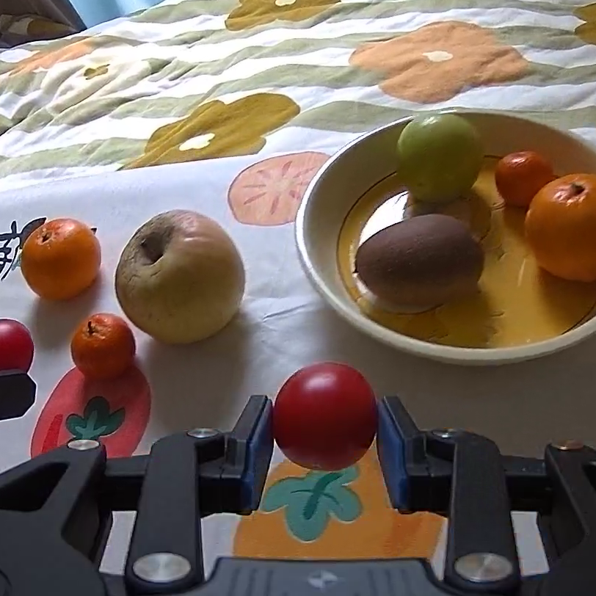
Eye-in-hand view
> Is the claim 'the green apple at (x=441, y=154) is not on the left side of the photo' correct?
Yes.
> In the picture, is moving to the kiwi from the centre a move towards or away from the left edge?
Away from.
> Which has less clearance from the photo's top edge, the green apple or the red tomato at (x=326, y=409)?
The green apple.
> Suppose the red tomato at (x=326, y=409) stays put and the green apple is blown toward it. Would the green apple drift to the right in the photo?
No.
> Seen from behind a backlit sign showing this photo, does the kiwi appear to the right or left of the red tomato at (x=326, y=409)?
Left.
